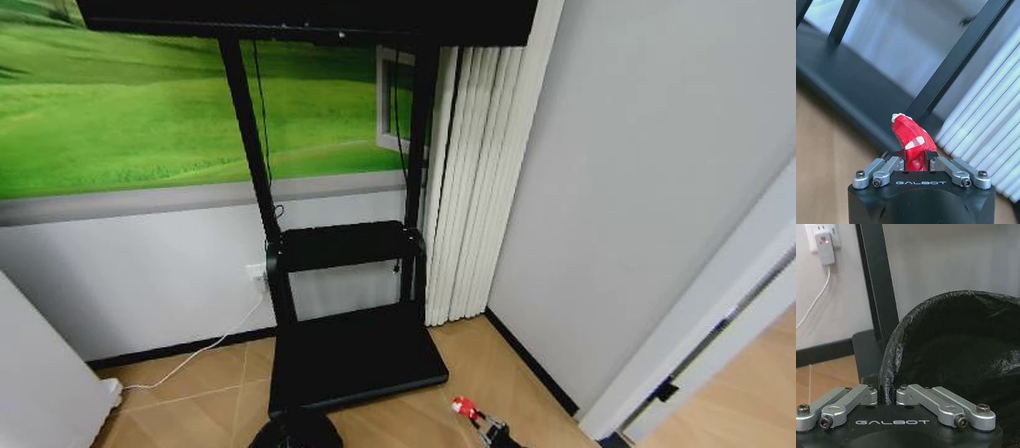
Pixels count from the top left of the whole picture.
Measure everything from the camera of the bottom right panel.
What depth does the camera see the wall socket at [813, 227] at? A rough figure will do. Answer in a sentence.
The wall socket at [813, 227] sits about 69 cm away.

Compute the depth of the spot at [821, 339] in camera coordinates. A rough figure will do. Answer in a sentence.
Its depth is about 84 cm.

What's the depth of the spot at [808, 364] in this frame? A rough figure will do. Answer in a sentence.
I'd estimate 86 cm.

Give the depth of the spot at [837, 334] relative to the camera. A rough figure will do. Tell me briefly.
Around 85 cm.

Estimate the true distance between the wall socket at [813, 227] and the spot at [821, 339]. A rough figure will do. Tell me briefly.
Close to 34 cm.

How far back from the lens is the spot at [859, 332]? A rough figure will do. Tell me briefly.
Somewhere near 83 cm.

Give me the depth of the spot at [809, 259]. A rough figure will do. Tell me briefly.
Around 73 cm.

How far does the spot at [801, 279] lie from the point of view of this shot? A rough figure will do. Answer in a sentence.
The camera is 74 cm from the spot at [801, 279].

